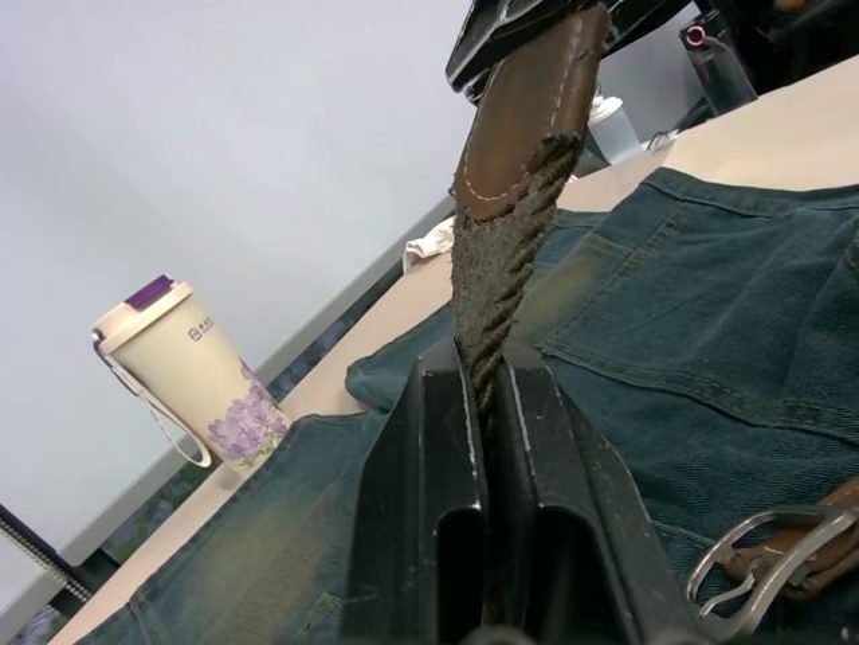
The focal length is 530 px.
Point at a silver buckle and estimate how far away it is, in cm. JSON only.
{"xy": [834, 520], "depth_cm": 13.7}
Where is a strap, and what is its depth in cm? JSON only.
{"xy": [836, 558], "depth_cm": 13.2}
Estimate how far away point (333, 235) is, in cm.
88.2
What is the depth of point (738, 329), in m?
0.244
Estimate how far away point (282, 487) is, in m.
0.396
